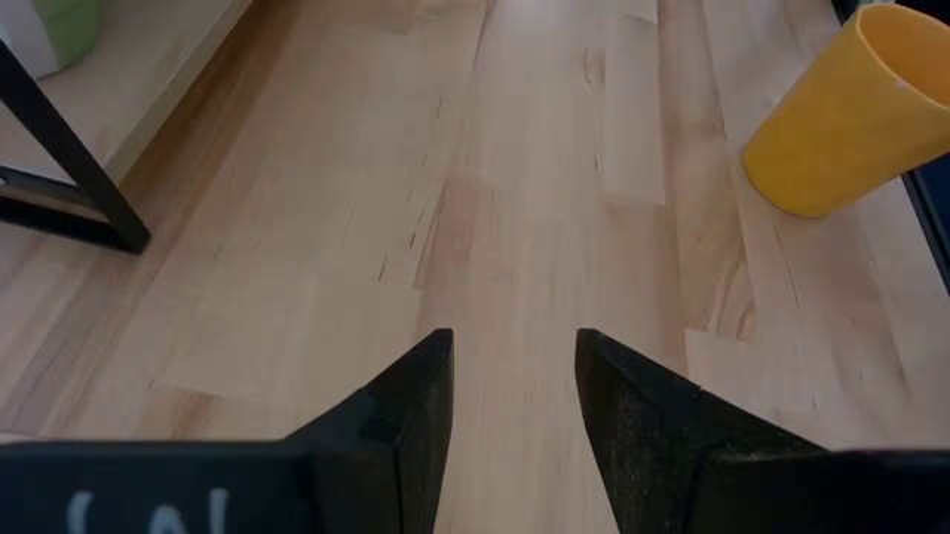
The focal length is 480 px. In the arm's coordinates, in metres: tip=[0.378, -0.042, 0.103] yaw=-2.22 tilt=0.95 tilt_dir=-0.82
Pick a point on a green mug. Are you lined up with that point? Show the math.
Green mug: pixel (48, 27)
Spot straight below the gripper: (445, 457)
Gap right in the image: about -0.164 m
Gap up in the image: about 0.127 m
Image right, in the arm's axes = (cos(yaw), sin(yaw)) = (cos(-2.22), sin(-2.22)) = (-0.605, -0.797)
Image up, in the arm's axes = (-sin(yaw), cos(yaw)) = (0.797, -0.605)
Move = gap right * image right + gap up * image up = -0.164 * (-0.605, -0.797) + 0.127 * (0.797, -0.605) = (0.200, 0.054) m
Target = tip + move = (0.378, -0.042) + (0.200, 0.054) = (0.578, 0.012) m
Length of the move = sqrt(0.200^2 + 0.054^2) = 0.207 m
Lined up (within 0.02 m)? 0.207 >= 0.02, so no
